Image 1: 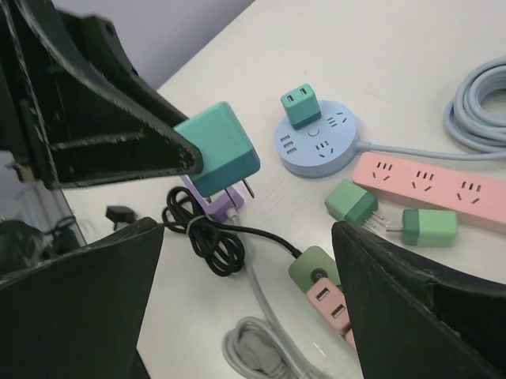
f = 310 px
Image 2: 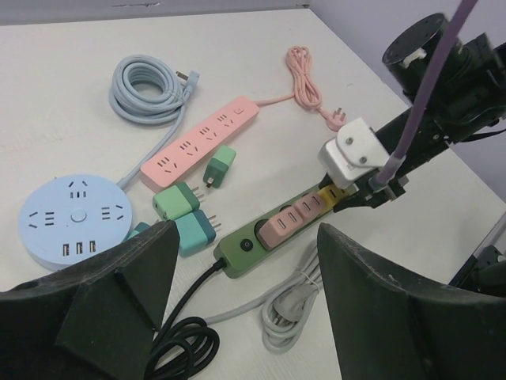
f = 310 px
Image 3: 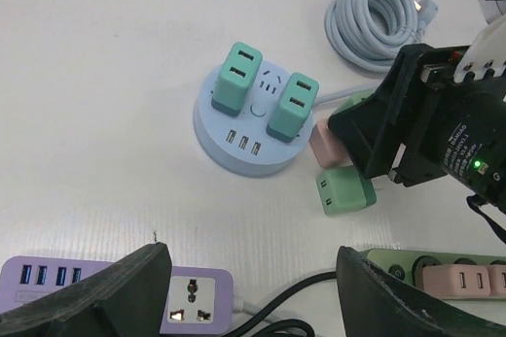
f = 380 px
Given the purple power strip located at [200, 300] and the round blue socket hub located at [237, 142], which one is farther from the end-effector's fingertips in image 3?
The round blue socket hub.
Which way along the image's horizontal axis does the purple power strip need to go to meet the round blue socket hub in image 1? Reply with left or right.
Right.
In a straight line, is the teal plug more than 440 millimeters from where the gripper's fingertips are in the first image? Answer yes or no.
No.
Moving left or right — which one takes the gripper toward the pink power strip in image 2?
Left.
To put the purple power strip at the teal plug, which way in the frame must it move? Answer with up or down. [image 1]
Up.
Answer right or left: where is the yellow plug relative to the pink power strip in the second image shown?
Right.
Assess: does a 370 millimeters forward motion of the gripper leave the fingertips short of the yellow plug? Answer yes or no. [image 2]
No.
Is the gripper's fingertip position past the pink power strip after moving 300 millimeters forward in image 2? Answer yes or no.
Yes.
